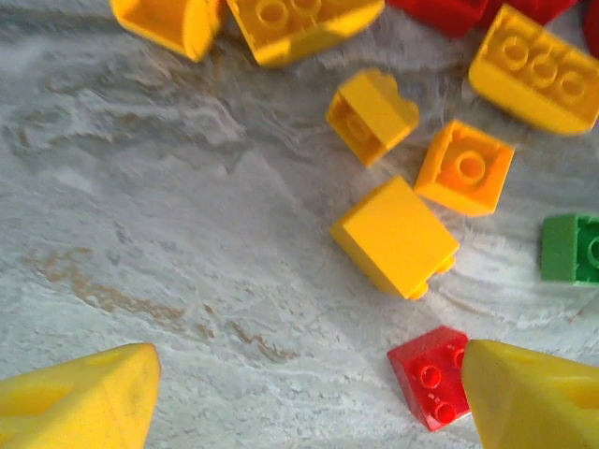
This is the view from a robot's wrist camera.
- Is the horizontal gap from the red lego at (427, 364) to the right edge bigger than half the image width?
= no
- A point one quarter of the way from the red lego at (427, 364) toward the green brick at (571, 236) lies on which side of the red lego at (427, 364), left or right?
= right
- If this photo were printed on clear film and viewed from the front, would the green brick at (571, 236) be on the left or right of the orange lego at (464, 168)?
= right
